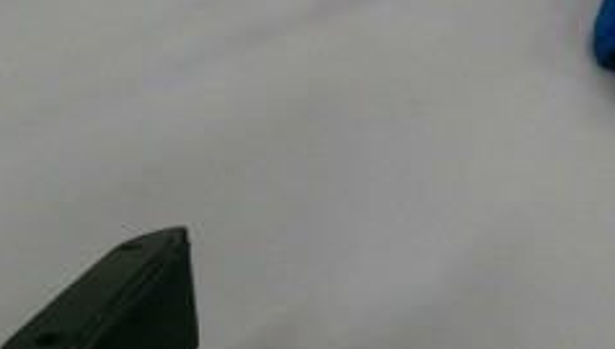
Say the depth of the spot at pixel (574, 73). Use centimeters. Number only.
18.6

Depth-wise, the spot at pixel (520, 16) or the spot at pixel (135, 197): which comes first?
spot at pixel (135, 197)

How far does the spot at pixel (383, 71) lie from the point of view of this shot, in centimeters? Number only.
18.4

Does the spot at pixel (494, 21) lie beyond 34 centimetres of the camera?
No.

The spot at pixel (6, 73): more than 37 centimetres from the lens or not?
No.

Estimate how far from the lens the spot at pixel (383, 37) is. Use centimeters. Number only.
19.4

Say how far the spot at pixel (383, 71) is from the spot at pixel (6, 73). Use centimeters. Number only.
11.5

